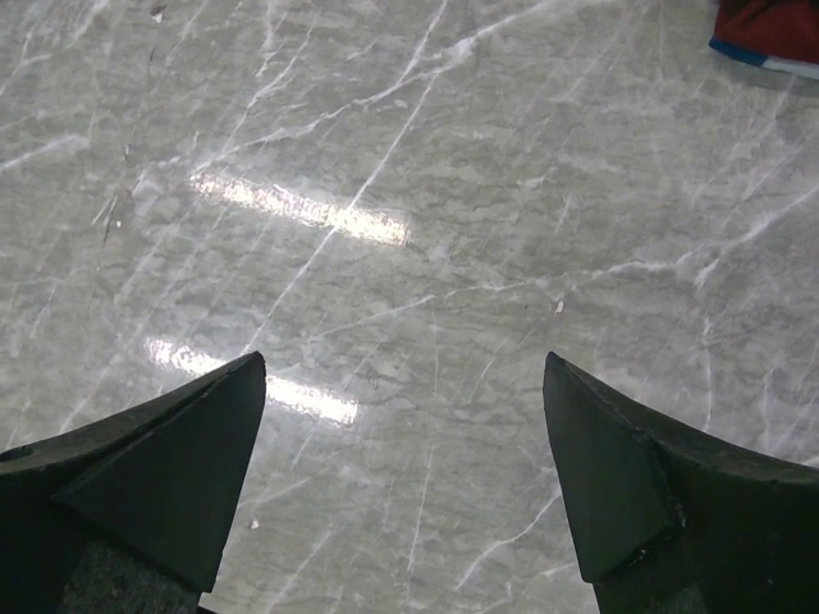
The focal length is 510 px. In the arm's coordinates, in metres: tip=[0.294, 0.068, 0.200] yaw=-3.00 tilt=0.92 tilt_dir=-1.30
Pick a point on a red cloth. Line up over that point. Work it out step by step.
Red cloth: at (781, 28)
Going straight down, the gripper lands at: (461, 340)
Offset right in the image ≈ 0.176 m
Offset up in the image ≈ 0.171 m
Image right, in the arm's axes = (cos(yaw), sin(yaw)) = (cos(-3.00), sin(-3.00)) = (-0.990, -0.141)
Image up, in the arm's axes = (-sin(yaw), cos(yaw)) = (0.141, -0.990)
Move = offset right · image right + offset up · image up = 0.176 · (-0.990, -0.141) + 0.171 · (0.141, -0.990) = (-0.150, -0.194) m
Goal = tip + move = (0.294, 0.068) + (-0.150, -0.194) = (0.144, -0.126) m
Distance to move = √((-0.150)² + (-0.194)²) = 0.245 m
Lined up before moving (within 0.02 m)? 0.245 ≥ 0.02, so no
